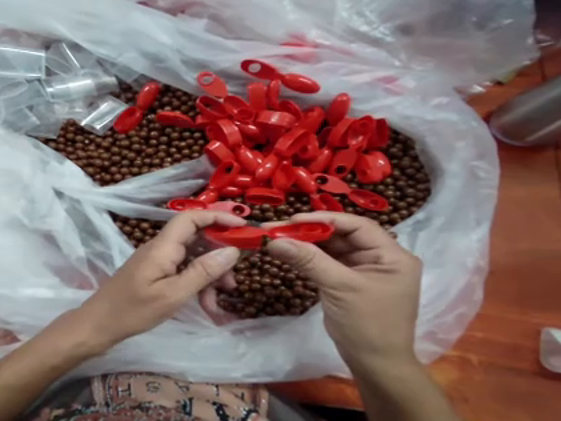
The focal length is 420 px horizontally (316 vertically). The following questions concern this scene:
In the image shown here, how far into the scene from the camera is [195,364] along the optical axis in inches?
12.44

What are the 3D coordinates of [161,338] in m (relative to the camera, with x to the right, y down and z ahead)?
(-0.096, 0.139, 0.326)

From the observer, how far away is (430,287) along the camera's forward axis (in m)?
0.415

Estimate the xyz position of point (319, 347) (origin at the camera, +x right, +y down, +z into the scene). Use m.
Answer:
(0.027, 0.142, 0.346)

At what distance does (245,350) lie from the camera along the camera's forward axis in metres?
0.339

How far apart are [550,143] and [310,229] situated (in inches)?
16.28

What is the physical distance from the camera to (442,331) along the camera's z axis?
0.425 m

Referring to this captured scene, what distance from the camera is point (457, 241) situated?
0.431 m

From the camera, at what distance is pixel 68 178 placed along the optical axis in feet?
1.148

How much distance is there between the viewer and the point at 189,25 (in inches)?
15.91

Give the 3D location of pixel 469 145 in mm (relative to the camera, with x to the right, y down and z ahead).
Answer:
(150, -71, 431)

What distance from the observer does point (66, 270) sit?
0.330m

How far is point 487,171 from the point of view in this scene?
42.9cm

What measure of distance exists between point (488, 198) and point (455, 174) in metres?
0.037
